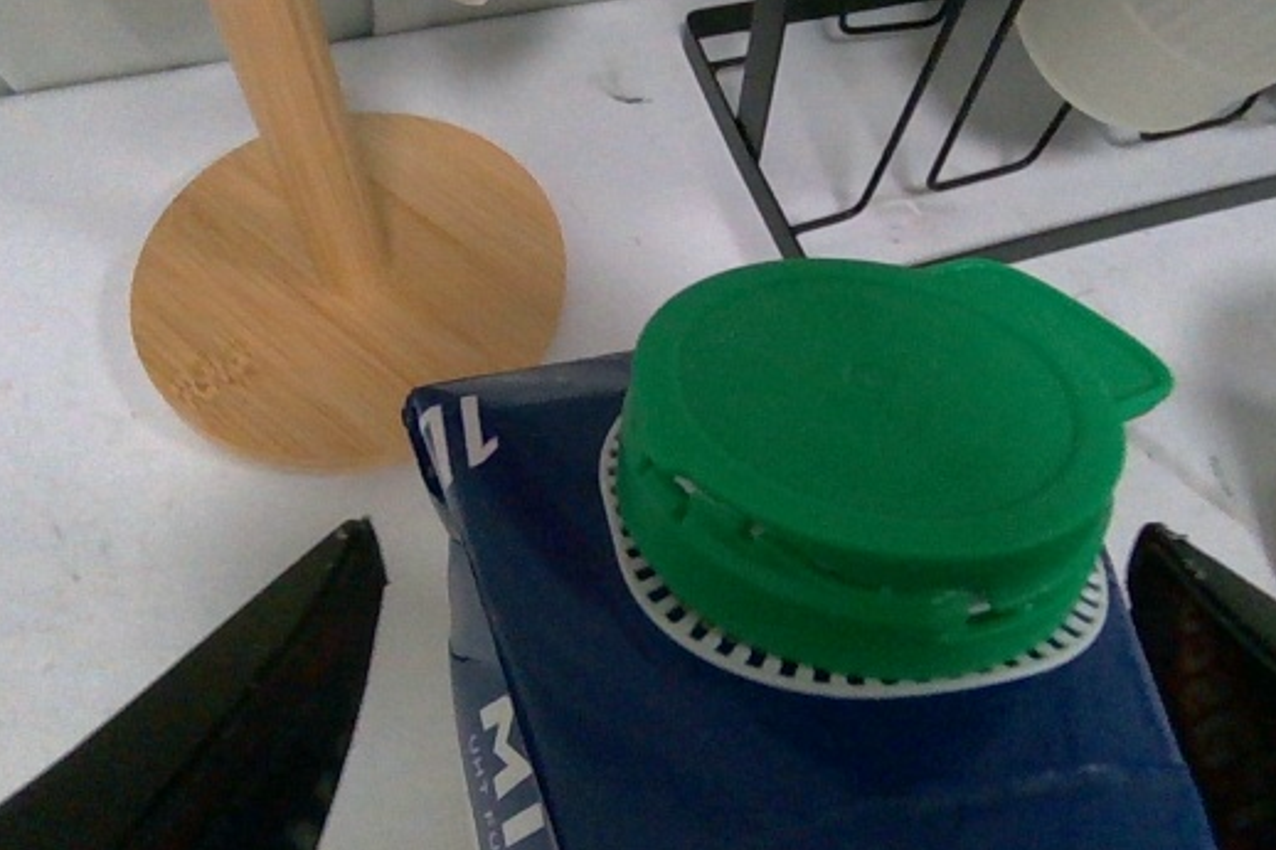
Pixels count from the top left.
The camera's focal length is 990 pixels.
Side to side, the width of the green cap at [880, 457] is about 3.1 centimeters.
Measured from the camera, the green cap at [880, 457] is 6.0 centimeters away.
